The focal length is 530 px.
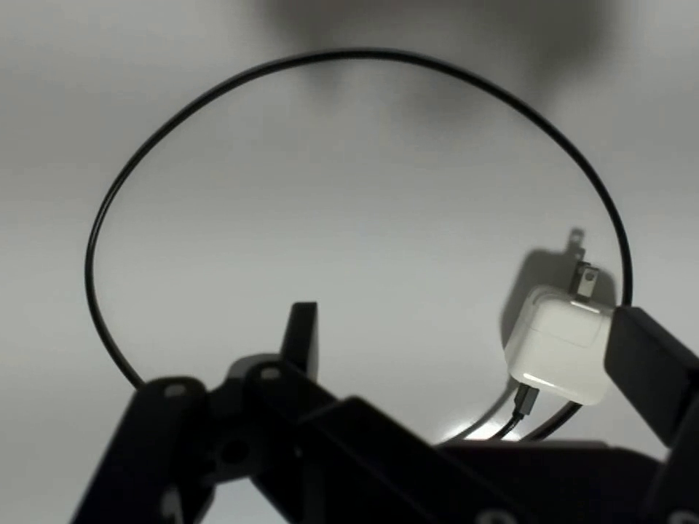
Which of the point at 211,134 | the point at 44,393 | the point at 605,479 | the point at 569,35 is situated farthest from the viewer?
the point at 44,393

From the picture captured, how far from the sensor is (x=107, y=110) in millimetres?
288

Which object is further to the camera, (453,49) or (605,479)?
(453,49)

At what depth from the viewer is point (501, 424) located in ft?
0.94

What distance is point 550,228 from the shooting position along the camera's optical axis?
0.26 meters

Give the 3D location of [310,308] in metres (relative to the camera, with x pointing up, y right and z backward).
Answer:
(-0.013, -0.011, -0.152)

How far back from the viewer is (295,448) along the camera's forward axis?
0.10m

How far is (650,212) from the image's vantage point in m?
0.26

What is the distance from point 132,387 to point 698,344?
310 millimetres

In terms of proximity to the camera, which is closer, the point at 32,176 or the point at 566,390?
the point at 566,390

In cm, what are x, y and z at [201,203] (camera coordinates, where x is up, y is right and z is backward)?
(3.1, -7.9, -28.9)

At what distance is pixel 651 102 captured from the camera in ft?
0.81

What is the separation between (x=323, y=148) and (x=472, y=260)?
96 mm

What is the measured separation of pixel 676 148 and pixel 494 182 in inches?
3.35

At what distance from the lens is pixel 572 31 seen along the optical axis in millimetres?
245

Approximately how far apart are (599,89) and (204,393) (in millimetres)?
229

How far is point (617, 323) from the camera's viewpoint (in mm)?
153

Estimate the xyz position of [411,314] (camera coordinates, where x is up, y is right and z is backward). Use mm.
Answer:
(-28, 33, -283)

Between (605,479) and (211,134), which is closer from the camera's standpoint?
(605,479)

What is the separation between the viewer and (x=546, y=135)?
25.6 cm

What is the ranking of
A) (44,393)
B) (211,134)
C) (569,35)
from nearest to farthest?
(569,35) < (211,134) < (44,393)

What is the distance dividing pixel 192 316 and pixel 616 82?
0.25 m

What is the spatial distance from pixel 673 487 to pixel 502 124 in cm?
21.1
